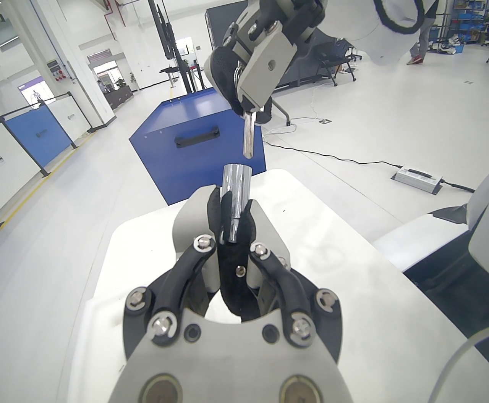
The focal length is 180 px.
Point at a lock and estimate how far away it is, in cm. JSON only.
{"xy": [237, 191], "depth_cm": 12.1}
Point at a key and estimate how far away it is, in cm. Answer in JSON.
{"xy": [248, 133], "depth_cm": 13.1}
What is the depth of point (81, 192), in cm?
232.0
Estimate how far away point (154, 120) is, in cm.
69.9
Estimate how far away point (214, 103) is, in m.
0.750
